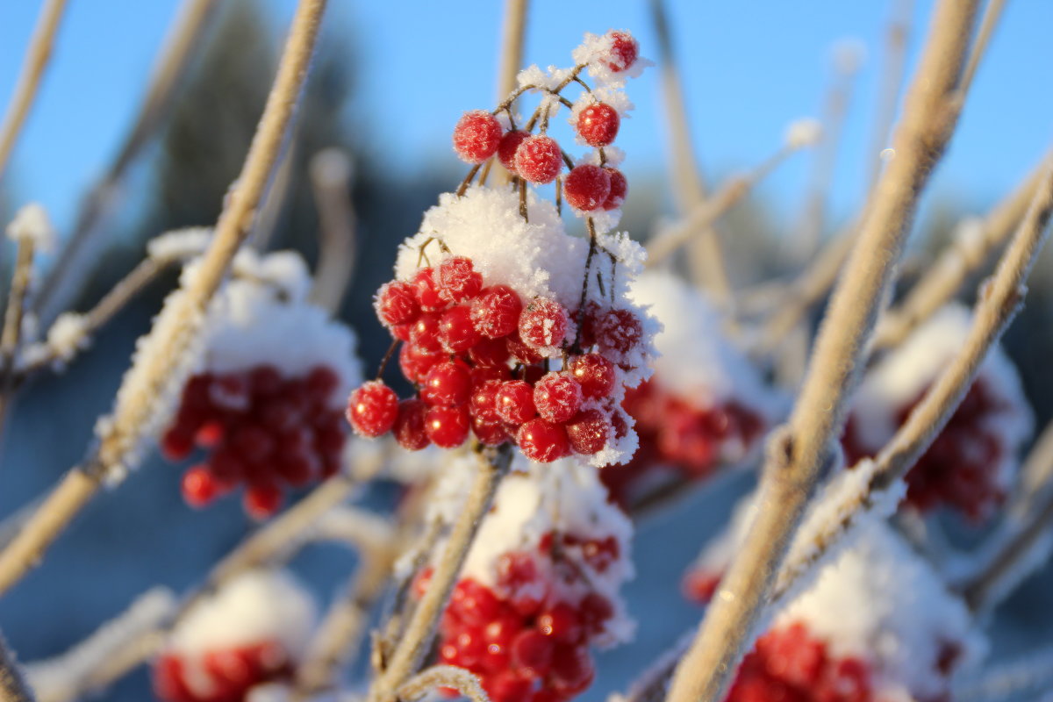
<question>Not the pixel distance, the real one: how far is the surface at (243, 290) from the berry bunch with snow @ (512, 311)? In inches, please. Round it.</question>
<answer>6</answer>
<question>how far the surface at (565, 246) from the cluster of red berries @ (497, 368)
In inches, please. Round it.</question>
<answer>1</answer>
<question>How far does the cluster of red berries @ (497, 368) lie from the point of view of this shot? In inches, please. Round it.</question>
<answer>11</answer>
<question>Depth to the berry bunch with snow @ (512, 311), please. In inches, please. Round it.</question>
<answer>11</answer>
